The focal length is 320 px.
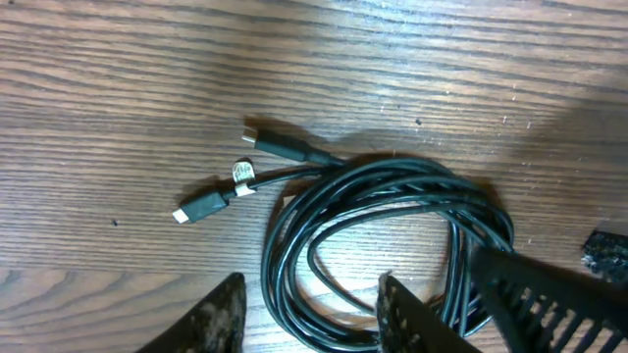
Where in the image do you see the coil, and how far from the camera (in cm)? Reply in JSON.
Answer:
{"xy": [382, 221], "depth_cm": 17.1}

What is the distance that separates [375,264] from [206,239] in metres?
0.095

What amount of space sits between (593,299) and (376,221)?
0.092 meters

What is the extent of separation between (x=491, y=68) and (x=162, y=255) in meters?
0.191

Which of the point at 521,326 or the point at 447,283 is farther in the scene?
the point at 447,283

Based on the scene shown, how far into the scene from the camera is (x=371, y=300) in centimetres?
19.4

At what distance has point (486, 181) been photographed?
16.4 cm

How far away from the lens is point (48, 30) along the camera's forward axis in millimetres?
130

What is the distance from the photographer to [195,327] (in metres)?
0.061

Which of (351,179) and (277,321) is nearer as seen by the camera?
(351,179)

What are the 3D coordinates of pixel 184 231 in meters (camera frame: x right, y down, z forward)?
(-0.070, 0.029, 0.171)

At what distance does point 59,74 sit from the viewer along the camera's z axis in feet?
0.450

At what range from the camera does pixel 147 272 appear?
0.181m

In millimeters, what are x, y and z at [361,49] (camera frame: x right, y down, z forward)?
(20, -55, 137)

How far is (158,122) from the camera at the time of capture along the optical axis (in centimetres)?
14.7

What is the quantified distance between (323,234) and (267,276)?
0.040m

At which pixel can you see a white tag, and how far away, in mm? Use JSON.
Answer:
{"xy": [241, 176], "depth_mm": 158}

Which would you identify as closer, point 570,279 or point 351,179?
point 570,279

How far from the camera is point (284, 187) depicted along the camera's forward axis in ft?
0.531
